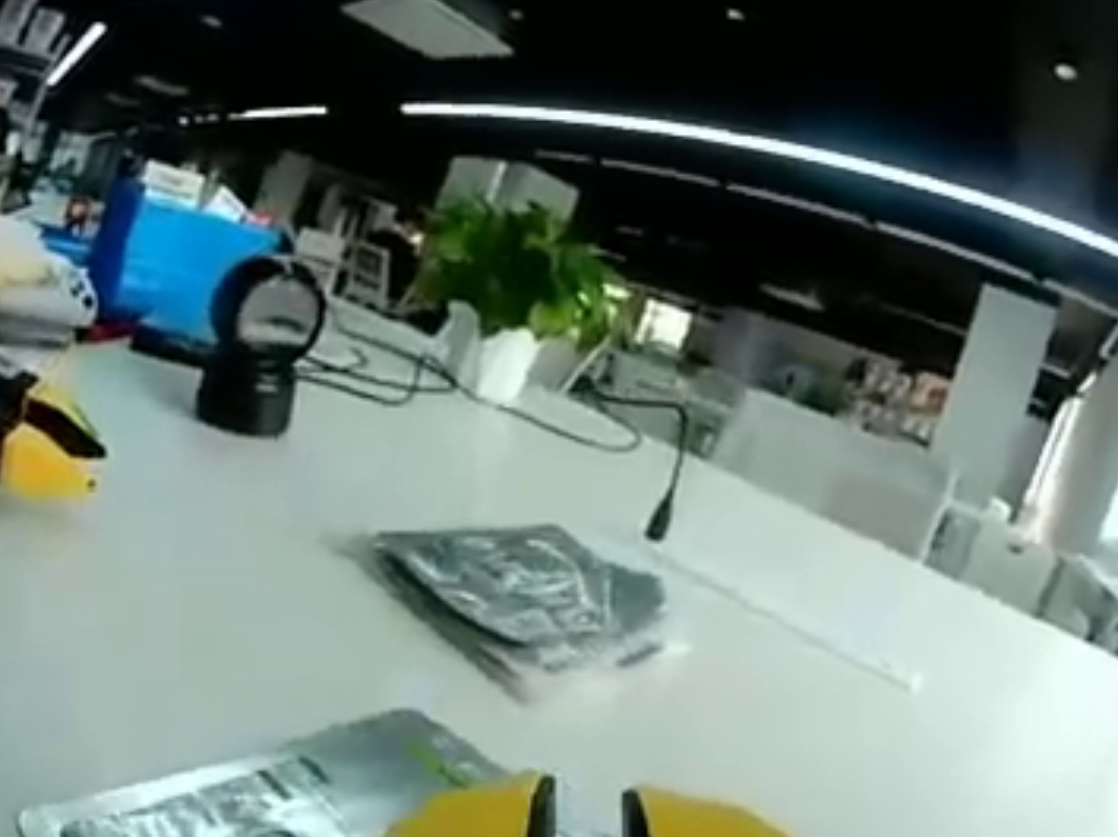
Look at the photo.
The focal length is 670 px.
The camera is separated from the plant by 37.2 inches.
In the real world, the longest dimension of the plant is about 11.1 inches.
